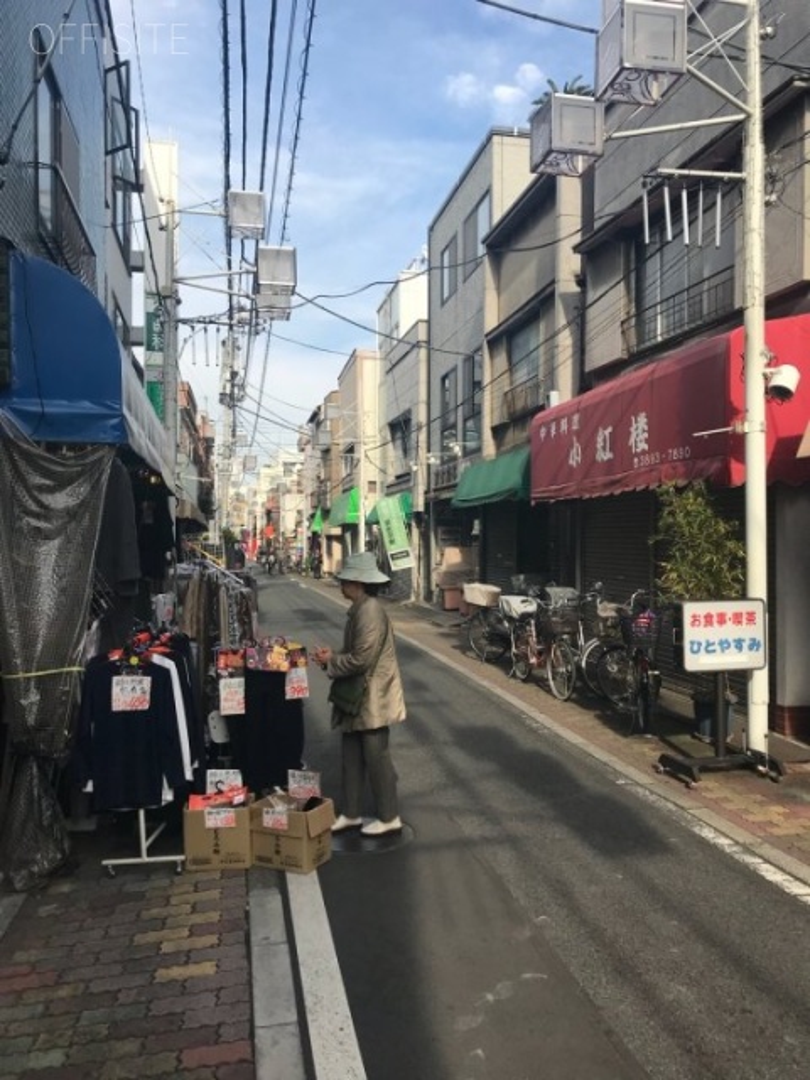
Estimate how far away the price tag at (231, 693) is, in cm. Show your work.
Edges: (229, 676), (231, 716)
Physical size: about 26.2 cm
Apparent size = sqrt((231 - 229)^2 + (716 - 676)^2) = 40 px
Focal length: about 850 px
Distance = focal length * physical size / apparent size = 850 * 26.2 / 40 = 556.8 cm
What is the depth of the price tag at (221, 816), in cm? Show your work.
Edges: (203, 818), (235, 818)
Physical size: about 19.3 cm
Apparent size = 235 - 203 = 32 px
Distance = focal length * physical size / apparent size = 850 * 19.3 / 32 = 512.7 cm
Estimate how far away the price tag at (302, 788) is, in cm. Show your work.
Edges: (287, 786), (320, 786)
Physical size: about 21.1 cm
Apparent size = 320 - 287 = 33 px
Distance = focal length * physical size / apparent size = 850 * 21.1 / 33 = 543.5 cm
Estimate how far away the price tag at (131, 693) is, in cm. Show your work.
Edges: (110, 693), (151, 693)
Physical size: about 23.5 cm
Apparent size = 151 - 110 = 41 px
Distance = focal length * physical size / apparent size = 850 * 23.5 / 41 = 487.2 cm
